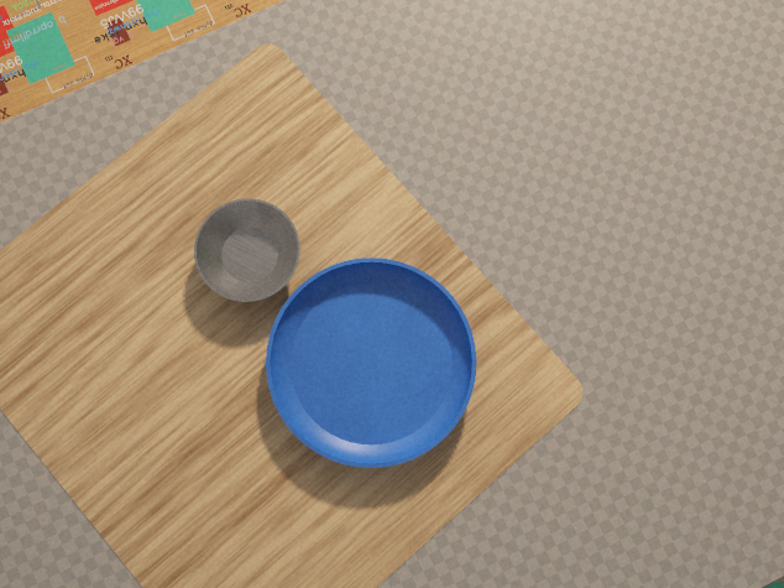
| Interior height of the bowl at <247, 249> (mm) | 18 |
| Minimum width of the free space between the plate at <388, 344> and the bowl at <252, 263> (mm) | 9 |
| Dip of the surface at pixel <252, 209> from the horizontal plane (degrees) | 46 |
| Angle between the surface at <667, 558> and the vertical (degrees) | 90 |
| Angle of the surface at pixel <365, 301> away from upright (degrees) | 90 |
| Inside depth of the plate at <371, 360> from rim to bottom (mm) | 16 |
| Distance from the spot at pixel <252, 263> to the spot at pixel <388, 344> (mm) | 129 |
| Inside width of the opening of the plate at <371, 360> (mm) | 158 |
